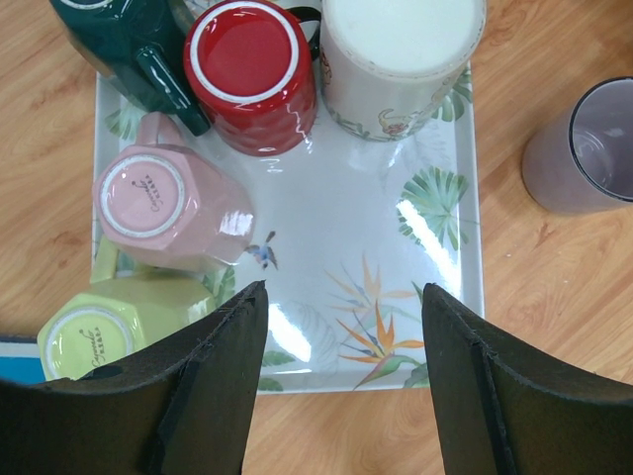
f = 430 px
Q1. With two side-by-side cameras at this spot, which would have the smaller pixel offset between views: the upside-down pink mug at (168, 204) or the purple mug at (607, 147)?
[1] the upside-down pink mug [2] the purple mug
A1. [2]

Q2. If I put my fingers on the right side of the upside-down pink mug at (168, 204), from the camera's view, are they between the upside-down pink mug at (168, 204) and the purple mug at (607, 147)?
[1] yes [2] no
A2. [1]

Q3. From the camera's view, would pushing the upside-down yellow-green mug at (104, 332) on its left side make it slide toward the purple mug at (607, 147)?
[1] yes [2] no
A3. [1]

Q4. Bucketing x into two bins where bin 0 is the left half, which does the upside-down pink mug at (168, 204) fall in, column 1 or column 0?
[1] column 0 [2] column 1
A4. [1]

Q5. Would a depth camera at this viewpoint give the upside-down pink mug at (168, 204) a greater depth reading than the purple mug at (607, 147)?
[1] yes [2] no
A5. [2]

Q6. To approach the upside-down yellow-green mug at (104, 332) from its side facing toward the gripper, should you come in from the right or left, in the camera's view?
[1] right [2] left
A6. [1]

